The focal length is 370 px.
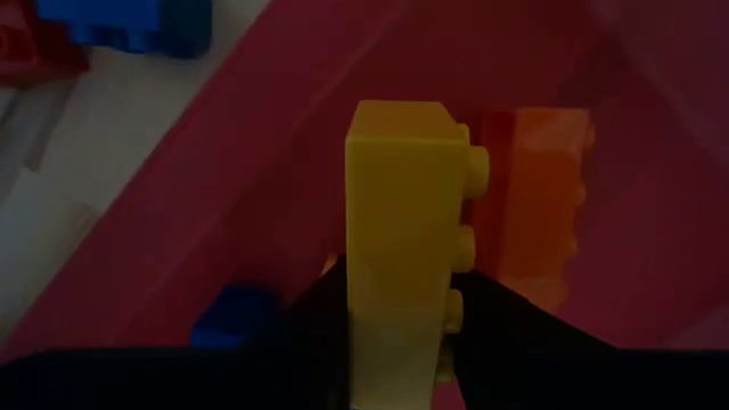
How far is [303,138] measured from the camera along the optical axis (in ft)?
0.437

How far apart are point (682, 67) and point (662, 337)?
107mm

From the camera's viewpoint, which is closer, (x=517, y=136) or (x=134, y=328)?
(x=517, y=136)

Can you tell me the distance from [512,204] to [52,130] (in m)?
0.161

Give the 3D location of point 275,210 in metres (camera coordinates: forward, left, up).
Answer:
(0.141, 0.035, -0.001)

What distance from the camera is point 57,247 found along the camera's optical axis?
14.7 cm

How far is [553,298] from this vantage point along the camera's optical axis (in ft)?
0.358

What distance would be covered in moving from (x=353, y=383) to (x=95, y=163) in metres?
0.126

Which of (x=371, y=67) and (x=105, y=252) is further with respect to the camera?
(x=105, y=252)

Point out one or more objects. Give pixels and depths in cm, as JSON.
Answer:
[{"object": "blue brick", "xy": [231, 316], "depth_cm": 12.8}, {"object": "orange brick", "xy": [535, 195], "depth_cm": 10.1}, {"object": "long yellow brick", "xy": [401, 216], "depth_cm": 6.8}]

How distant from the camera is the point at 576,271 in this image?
0.145 meters

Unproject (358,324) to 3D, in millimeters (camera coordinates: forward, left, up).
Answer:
(78, 2, -25)

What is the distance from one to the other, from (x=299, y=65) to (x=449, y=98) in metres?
0.053

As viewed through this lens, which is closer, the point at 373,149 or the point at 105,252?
the point at 373,149

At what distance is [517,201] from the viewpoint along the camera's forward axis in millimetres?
102

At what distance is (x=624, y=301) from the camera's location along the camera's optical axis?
0.148 metres

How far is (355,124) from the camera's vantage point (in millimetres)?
69

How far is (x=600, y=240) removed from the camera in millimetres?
141
